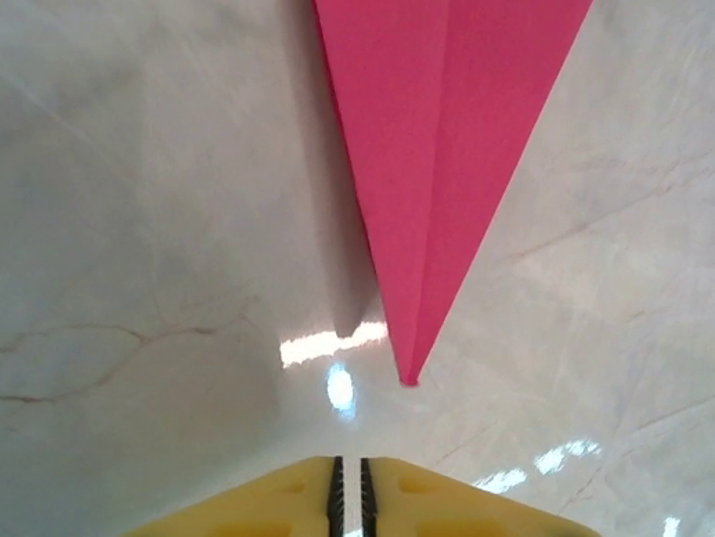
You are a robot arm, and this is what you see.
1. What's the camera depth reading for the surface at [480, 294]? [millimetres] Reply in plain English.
It's about 121 mm away.
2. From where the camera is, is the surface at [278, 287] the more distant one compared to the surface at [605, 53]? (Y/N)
N
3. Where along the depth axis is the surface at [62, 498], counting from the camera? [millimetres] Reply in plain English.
I'd estimate 86 mm.
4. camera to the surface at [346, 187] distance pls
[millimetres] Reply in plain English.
It's about 99 mm away.
